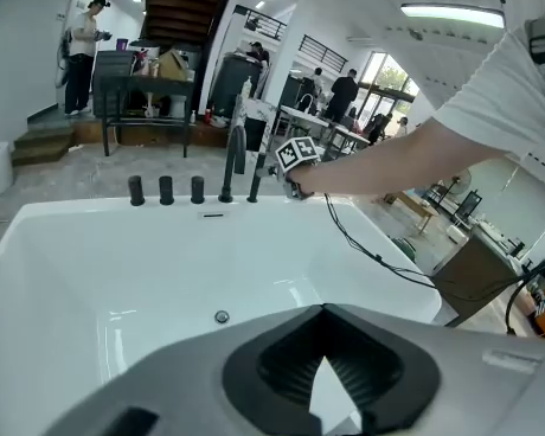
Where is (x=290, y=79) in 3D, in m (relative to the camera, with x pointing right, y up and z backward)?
(0.194, 2.255, -2.519)

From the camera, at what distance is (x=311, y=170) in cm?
44.5

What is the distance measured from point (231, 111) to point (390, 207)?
3131mm

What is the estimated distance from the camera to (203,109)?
243.5 cm

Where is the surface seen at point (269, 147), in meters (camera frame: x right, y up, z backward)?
(-0.081, 1.248, -3.104)

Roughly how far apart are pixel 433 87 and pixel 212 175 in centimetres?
532.5

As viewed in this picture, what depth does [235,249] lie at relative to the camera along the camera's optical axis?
0.762 meters

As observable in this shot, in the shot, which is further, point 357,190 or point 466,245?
point 466,245

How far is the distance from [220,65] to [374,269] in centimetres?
324.3

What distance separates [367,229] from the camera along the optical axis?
83.1 centimetres

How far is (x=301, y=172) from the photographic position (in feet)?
1.524

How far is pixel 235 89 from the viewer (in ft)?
7.800

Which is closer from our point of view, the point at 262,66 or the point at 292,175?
the point at 292,175

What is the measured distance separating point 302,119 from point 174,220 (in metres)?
2.654

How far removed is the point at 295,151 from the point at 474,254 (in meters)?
1.477

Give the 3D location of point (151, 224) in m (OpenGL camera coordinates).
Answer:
(-0.403, -0.020, -0.566)

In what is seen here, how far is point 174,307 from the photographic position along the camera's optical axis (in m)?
0.703

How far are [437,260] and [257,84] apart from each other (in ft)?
12.472

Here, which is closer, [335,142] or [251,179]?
[251,179]

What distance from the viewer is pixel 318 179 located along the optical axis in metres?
0.433

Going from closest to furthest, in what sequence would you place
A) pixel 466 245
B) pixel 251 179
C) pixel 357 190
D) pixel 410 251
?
1. pixel 357 190
2. pixel 466 245
3. pixel 410 251
4. pixel 251 179

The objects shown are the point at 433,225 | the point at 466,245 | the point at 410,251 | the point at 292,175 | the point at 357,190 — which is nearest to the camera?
the point at 357,190

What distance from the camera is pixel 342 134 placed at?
3.040 metres
